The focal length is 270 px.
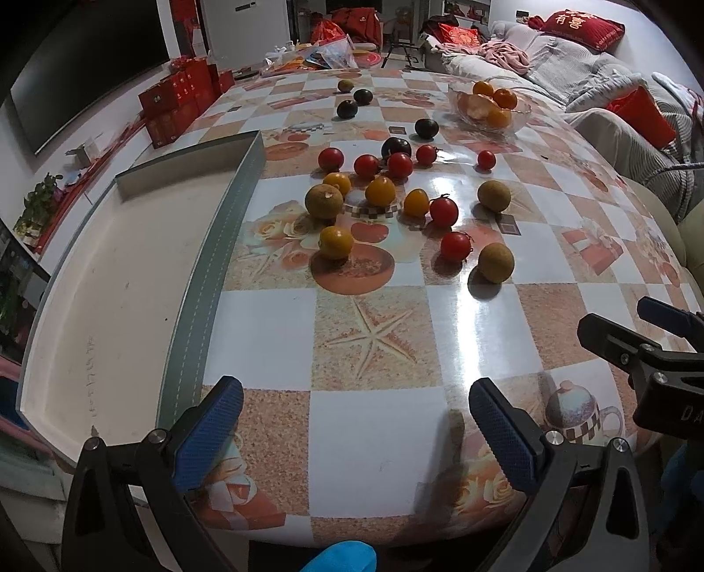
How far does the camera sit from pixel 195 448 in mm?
67

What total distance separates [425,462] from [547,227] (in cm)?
21.0

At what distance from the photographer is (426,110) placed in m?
0.311

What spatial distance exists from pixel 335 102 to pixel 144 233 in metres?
0.321

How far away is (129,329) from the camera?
0.138 meters

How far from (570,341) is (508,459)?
115 millimetres

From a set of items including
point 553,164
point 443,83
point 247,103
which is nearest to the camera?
point 553,164

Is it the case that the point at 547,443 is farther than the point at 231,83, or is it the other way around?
the point at 231,83

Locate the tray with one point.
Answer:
[110,281]

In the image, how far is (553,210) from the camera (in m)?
0.200

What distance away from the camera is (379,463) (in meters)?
0.107

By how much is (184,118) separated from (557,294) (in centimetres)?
245.4

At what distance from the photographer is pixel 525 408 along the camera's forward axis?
0.117m

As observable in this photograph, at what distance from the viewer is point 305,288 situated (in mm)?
160

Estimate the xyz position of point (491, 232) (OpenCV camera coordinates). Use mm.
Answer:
(104, -52, 183)

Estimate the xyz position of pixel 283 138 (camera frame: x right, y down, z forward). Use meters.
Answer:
(-0.082, -0.186, 0.264)

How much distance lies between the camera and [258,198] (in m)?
0.206

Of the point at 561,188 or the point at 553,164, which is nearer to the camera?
the point at 561,188
